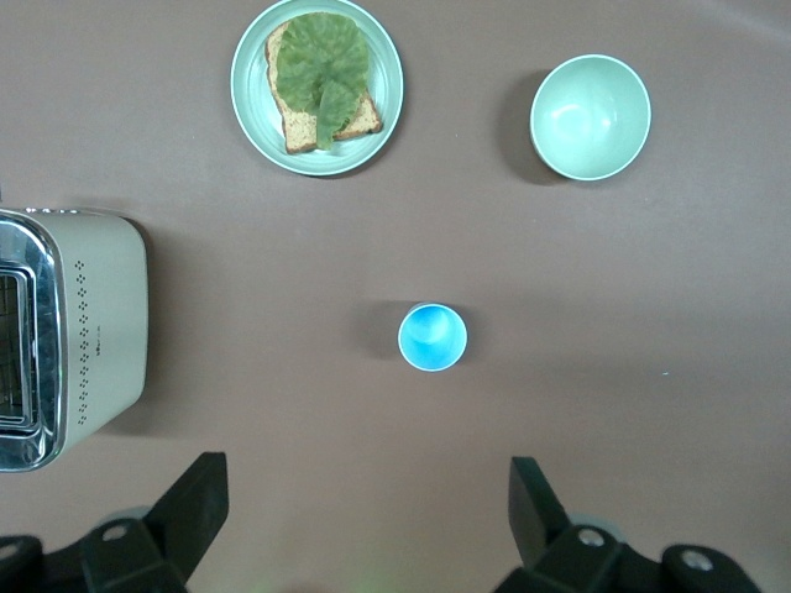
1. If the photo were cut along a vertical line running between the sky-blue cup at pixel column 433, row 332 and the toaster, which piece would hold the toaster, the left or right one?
left
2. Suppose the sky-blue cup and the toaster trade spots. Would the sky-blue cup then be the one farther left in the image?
yes
